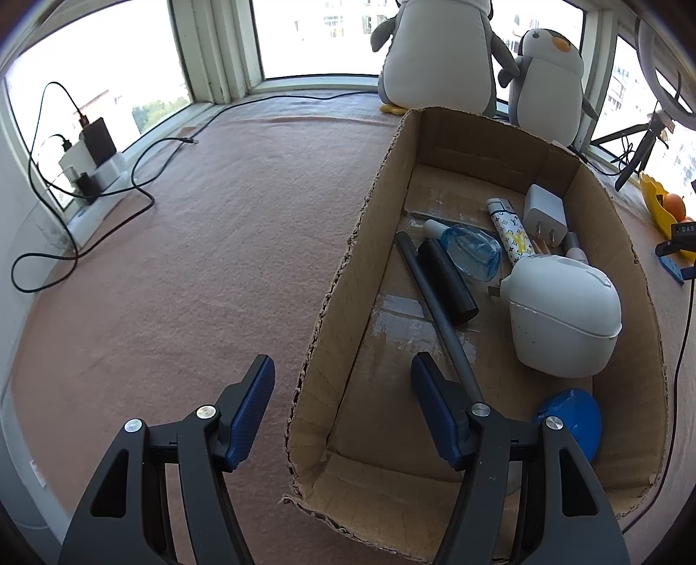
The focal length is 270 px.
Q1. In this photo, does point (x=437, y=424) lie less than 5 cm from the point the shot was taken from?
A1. No

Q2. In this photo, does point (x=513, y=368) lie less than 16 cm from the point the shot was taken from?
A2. Yes

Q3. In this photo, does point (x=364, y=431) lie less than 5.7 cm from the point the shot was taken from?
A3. No

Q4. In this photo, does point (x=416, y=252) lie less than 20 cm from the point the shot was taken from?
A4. Yes

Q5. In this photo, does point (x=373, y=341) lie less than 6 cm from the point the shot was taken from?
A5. No

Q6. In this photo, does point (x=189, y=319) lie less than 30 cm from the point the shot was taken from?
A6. Yes

